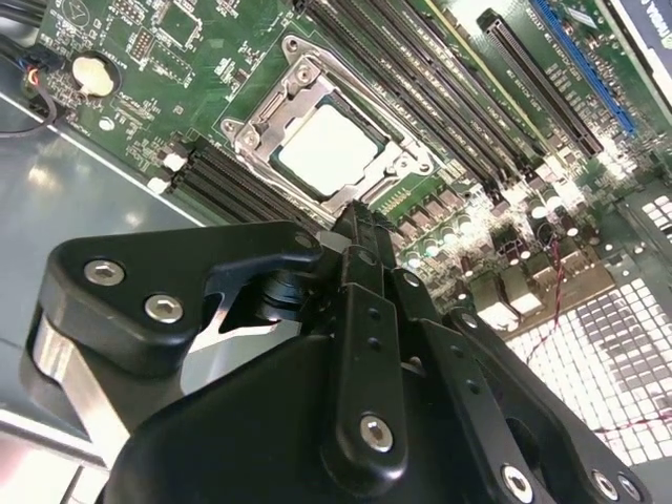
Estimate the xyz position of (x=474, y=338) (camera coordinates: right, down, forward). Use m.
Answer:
(0.037, 0.023, 0.110)

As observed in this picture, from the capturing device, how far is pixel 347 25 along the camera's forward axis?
18.7 centimetres

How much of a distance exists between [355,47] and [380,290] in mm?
131

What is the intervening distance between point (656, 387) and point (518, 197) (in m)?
0.109

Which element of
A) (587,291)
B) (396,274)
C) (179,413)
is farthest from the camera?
(587,291)

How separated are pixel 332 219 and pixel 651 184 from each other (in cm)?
17.9

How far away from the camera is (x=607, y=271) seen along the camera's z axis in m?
0.238

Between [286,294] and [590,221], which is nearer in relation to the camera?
[286,294]

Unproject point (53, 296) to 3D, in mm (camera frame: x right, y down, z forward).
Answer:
(-46, 8, 67)

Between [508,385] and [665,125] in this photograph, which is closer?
[508,385]

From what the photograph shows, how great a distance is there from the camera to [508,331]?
0.269 metres

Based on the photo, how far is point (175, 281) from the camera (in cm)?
7.7

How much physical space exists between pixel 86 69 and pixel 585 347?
11.73 inches

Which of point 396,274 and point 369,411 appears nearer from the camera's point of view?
point 369,411

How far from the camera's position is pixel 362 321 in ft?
0.285

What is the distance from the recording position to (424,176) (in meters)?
0.236

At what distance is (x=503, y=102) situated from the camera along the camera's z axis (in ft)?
0.670

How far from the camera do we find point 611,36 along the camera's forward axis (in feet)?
0.398

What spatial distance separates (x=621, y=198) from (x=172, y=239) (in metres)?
0.248

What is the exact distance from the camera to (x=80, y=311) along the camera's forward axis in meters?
0.065

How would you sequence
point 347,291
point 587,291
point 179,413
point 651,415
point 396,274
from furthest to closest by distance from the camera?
point 587,291, point 651,415, point 396,274, point 347,291, point 179,413

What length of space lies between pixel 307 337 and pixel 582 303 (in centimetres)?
21.6

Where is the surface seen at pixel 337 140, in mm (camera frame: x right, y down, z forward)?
(2, -57, 217)
